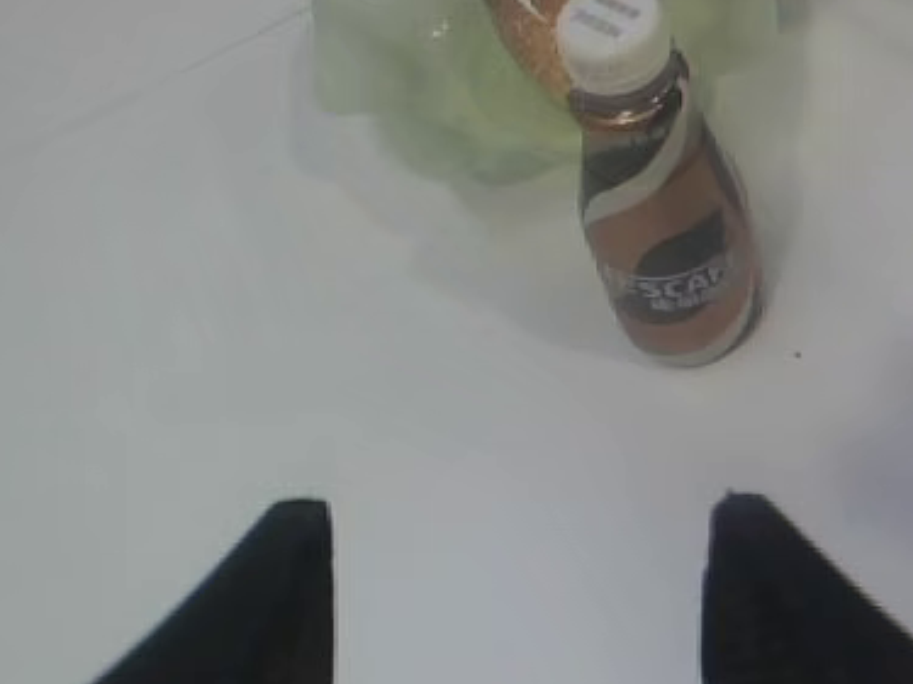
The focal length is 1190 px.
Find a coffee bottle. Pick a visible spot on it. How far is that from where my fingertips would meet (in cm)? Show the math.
Where the fingertips would meet: at (517, 584), depth ≈ 12.0 cm
Coffee bottle: at (663, 198), depth ≈ 38.0 cm
Ahead = object depth − fingertip depth = 38.0 − 12.0 = 26.0 cm
Right of the fingertips ≈ 5.1 cm
Down from the fingertips ≈ -5.4 cm
Straight-line distance = √(ahead² + right² + down²) = √(26.0² + 5.1² + (-5.4)²) = 27.0 cm
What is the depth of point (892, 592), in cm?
39.5
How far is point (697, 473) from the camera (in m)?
0.44
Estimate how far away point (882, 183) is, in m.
0.48
